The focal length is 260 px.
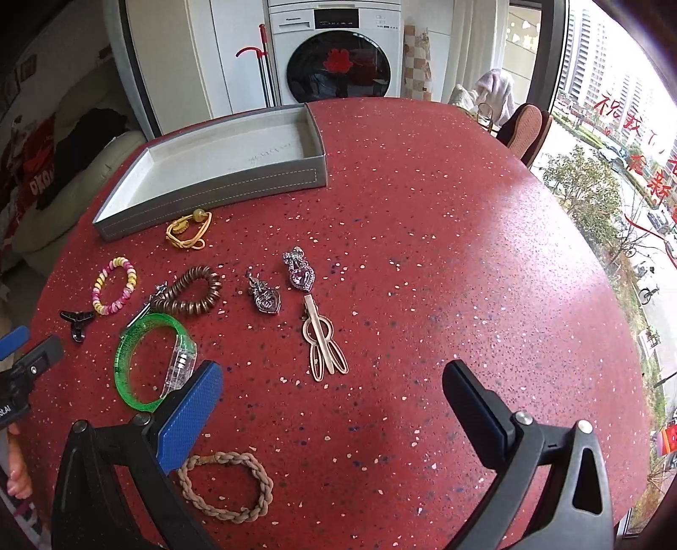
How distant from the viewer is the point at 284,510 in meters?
0.105

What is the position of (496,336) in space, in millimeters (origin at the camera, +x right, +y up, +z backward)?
(118, -34, -156)

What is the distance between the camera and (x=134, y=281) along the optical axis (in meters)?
0.194

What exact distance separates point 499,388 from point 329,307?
0.427ft

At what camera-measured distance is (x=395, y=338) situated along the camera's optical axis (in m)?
0.162

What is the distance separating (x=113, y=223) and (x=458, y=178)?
0.409 metres

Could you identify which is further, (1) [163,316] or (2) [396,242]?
(2) [396,242]

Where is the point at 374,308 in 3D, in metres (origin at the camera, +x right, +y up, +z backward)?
(0.029, -0.013, -0.175)

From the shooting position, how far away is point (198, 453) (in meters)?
0.123

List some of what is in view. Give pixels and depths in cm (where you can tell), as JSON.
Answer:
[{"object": "braided tan bracelet", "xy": [225, 487]}, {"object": "chair", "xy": [524, 131], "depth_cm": 51.8}, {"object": "gold hair clip", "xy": [324, 338], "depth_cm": 16.2}]

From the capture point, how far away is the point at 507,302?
0.558ft

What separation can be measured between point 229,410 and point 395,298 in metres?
0.133

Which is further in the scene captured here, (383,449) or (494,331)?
(494,331)

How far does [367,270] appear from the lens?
19.2cm

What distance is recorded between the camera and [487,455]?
0.060 metres

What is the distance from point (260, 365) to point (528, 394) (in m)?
0.184

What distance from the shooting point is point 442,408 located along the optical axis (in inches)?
5.29

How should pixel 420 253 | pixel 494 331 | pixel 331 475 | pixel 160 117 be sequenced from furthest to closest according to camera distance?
pixel 160 117, pixel 420 253, pixel 494 331, pixel 331 475
